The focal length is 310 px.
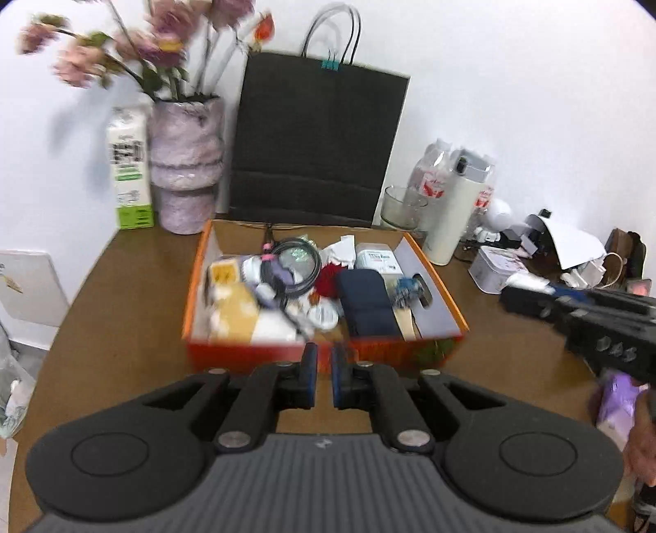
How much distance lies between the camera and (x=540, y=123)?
0.533 meters

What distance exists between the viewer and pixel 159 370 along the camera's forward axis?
305 millimetres

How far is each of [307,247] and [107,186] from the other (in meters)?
0.484

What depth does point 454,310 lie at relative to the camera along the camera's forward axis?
0.377 meters

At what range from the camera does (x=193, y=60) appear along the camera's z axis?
399 millimetres

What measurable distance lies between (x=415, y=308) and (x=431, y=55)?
470 millimetres

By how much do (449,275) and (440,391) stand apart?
0.531 metres

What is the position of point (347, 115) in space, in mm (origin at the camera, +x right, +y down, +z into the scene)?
(31, -245, 427)

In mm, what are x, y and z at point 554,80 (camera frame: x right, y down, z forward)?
(531, -454, 458)

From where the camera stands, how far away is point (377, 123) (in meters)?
0.434

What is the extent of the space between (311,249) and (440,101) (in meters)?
0.402

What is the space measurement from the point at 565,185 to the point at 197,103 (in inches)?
35.75

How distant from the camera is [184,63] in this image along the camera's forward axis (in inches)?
12.04

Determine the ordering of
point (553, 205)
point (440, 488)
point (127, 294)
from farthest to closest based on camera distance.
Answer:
point (553, 205) → point (127, 294) → point (440, 488)

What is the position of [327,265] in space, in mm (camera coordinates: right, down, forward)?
(1, -13, 447)

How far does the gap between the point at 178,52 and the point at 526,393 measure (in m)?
0.661

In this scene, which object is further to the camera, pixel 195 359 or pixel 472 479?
pixel 195 359

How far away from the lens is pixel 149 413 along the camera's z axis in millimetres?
61

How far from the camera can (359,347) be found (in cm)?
31.2

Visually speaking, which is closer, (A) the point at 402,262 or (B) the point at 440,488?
(B) the point at 440,488

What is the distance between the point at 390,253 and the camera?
1.635 ft

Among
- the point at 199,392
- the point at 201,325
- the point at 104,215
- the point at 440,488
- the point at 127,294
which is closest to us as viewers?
the point at 440,488

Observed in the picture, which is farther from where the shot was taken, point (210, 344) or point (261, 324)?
point (261, 324)
